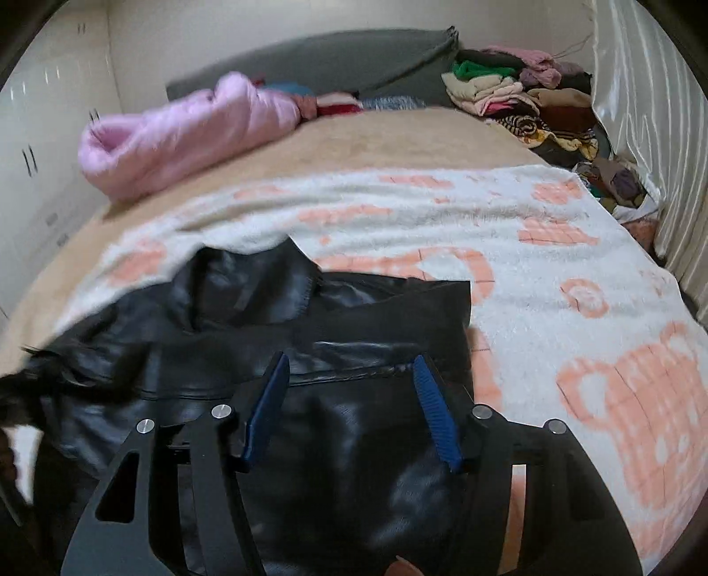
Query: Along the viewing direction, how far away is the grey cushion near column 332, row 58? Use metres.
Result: I'd say 1.285 m.
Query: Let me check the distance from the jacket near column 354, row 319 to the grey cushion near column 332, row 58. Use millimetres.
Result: Around 1893 mm.
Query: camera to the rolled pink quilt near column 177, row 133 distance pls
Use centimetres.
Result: 63.4 cm or so.
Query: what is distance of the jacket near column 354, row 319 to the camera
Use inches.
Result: Looks like 6.9 in.
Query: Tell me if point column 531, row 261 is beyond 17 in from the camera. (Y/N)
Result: N
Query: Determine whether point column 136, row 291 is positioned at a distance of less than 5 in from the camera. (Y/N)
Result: N
